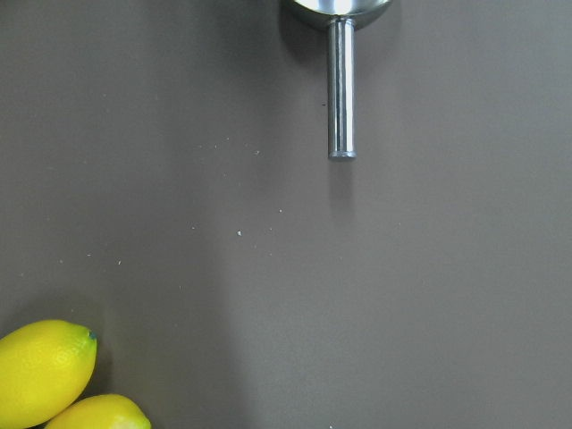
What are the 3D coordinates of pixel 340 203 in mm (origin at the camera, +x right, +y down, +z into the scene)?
(42, -8, 327)

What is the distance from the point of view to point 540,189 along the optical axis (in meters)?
0.328

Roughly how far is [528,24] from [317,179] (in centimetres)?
20.4

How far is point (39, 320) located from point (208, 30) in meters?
0.264

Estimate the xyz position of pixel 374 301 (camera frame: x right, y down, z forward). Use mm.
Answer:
(70, 71, 331)

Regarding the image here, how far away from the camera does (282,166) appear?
0.325m

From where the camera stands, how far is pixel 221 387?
33.3 centimetres

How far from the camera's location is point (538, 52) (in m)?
0.323

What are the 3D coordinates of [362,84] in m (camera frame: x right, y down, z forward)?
(0.059, -0.100, 0.322)

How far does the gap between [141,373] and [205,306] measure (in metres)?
0.075

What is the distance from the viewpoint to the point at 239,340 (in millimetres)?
332

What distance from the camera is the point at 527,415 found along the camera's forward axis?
338mm

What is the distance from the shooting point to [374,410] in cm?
33.6

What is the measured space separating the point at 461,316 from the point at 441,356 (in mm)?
36

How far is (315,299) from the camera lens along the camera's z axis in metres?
0.331

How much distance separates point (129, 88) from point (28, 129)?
85mm

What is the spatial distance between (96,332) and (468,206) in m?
0.313

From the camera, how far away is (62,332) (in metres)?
0.293
